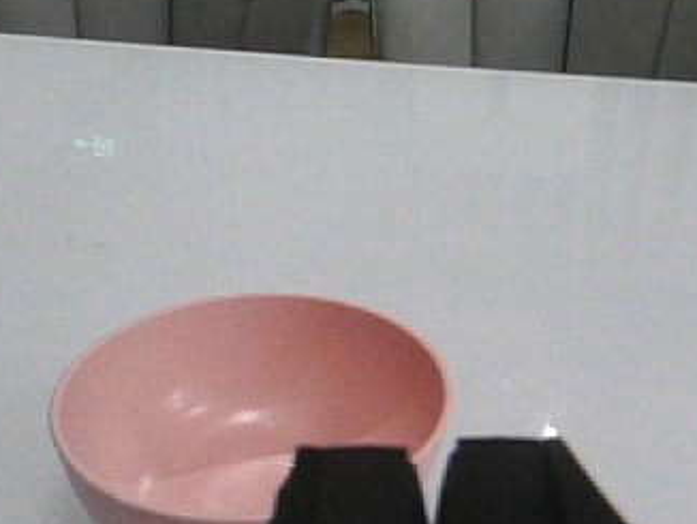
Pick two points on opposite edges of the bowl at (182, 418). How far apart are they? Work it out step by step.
True size ≈ 13.1 cm
Opposite edges: (85, 508), (400, 325)
Apparent size = sqrt((400 - 85)^2 + (508 - 325)^2) = 364 px
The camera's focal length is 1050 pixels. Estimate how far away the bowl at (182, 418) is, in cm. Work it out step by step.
Depth = focal length * true size / apparent size = 1050 * 13.1 / 364 = 37.8 cm
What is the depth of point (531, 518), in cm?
10.1
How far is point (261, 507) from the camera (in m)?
0.37
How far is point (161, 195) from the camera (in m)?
0.65
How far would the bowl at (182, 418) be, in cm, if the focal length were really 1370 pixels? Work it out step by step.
Depth = focal length * true size / apparent size = 1370 * 13.1 / 364 = 49.3 cm
